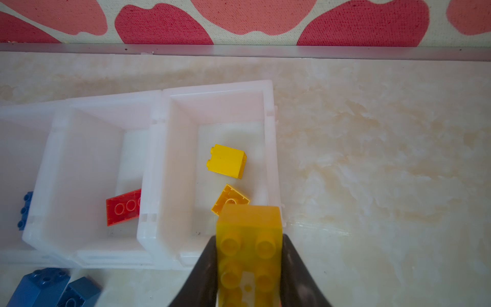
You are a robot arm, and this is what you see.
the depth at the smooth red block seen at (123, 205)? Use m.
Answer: ~0.217 m.
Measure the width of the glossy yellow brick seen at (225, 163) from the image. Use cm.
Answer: ~4.2 cm.
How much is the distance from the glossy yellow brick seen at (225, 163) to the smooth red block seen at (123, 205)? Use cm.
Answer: ~14.0 cm.
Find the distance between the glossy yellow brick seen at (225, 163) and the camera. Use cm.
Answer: ~20.8 cm.
